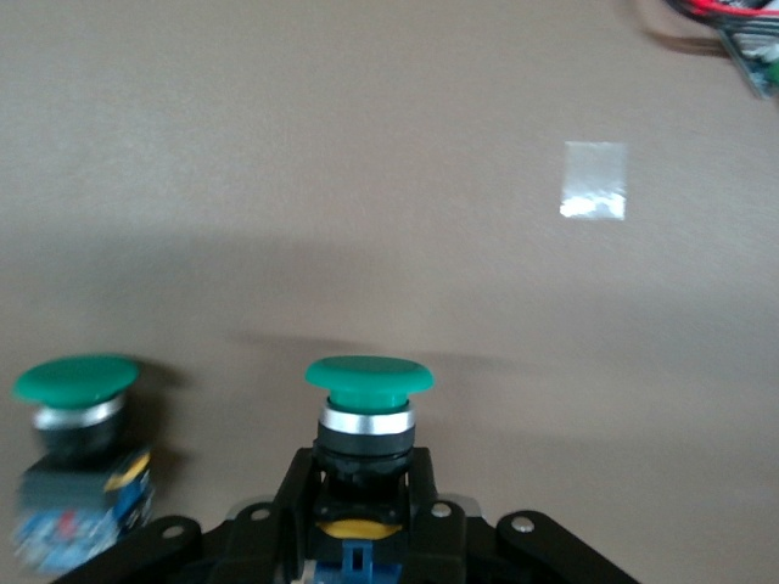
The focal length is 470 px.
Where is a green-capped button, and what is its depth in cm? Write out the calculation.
Pixel: (366, 383)
Opposite edges: (314, 384), (432, 384)
Apparent span = 432 - 314 = 118 px
True span: about 3.6 cm
Distance from the camera = focal length * true span / apparent span = 470 * 3.6 / 118 = 14.3 cm
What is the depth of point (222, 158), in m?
0.19
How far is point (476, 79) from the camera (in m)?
0.18
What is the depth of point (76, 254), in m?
0.19
